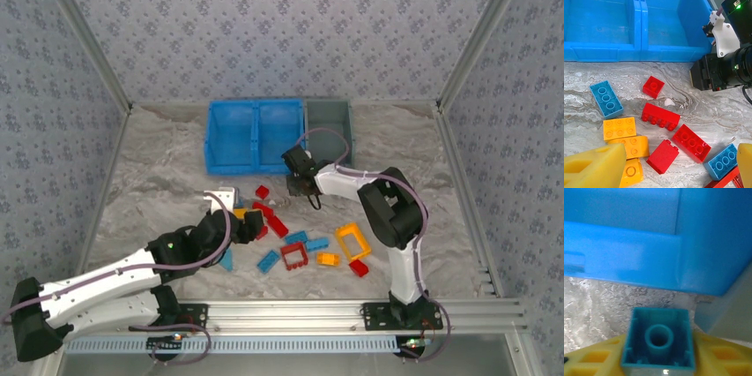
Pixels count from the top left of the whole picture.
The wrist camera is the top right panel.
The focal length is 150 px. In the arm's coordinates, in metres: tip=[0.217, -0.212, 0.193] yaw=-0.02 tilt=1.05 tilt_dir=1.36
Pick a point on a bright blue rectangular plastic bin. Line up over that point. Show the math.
Bright blue rectangular plastic bin: at (599, 53)
Spot straight below the gripper: (645, 177)
Offset right in the picture ≈ -0.110 m
Offset up in the picture ≈ 0.186 m
Picture right, in the arm's axes = (cos(yaw), sin(yaw)) = (cos(-0.02), sin(-0.02)) = (1.000, -0.020)
Picture up, in the arm's axes = (-sin(yaw), cos(yaw)) = (0.020, 1.000)
Move = offset right * picture right + offset up * picture up = -0.110 * (1.000, -0.020) + 0.186 * (0.020, 1.000) = (-0.106, 0.188) m
Target = tip + move = (0.217, -0.212) + (-0.106, 0.188) = (0.111, -0.024) m
Length of the move = sqrt((-0.106)^2 + 0.188^2) = 0.216 m
Lined up before moving (within 0.02 m)? 0.216 >= 0.02, so no
